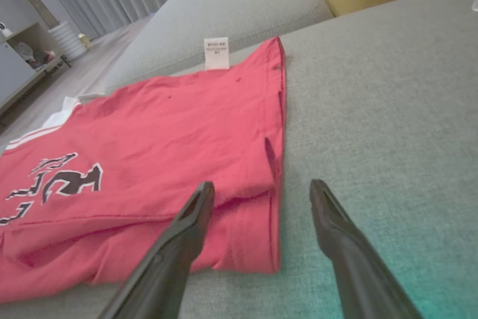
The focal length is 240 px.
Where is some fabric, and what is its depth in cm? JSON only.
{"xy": [248, 9], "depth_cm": 49.6}
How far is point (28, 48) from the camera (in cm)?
228.2
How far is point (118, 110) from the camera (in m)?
0.265
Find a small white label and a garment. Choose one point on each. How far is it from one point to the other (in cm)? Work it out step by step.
Small white label: at (216, 44), depth ≈ 24.8 cm
Garment: at (135, 161), depth ≈ 18.8 cm
Difference across the image ≈ 13.6 cm
Depth difference = 24.8 - 18.8 = 6.0 cm
Straight-line distance = √(difference across the image² + depth difference²) = √(13.6² + 6.0²) = 14.9 cm
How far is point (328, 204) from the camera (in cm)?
9.1
